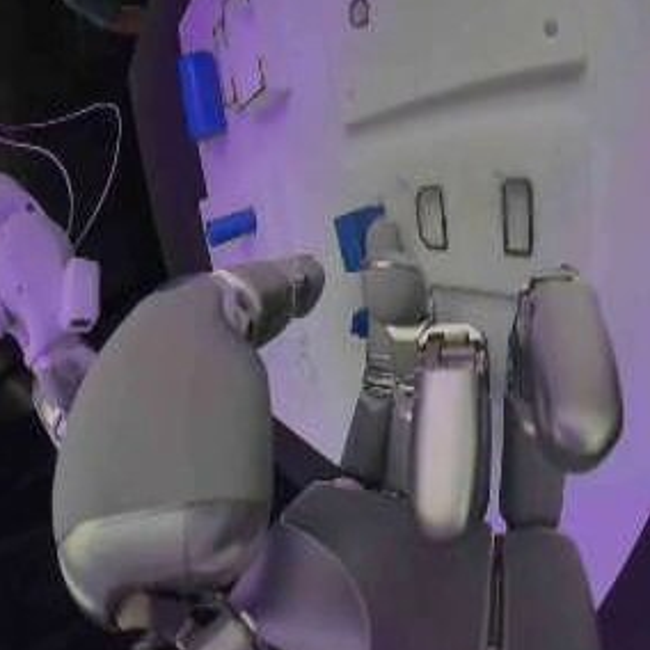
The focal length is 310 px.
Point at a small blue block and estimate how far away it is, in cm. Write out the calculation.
Location: (197, 76)
Opposite edges: (194, 52), (208, 136)
Size in pixels = sqrt((208 - 194)^2 + (136 - 52)^2) = 85 px
Actual size ≈ 6.2 cm
Distance from the camera = focal length * actual size / size in pixels = 310 * 6.2 / 85 = 22.6 cm
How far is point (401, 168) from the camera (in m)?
0.13
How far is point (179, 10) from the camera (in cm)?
26.8
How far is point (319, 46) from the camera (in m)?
0.14
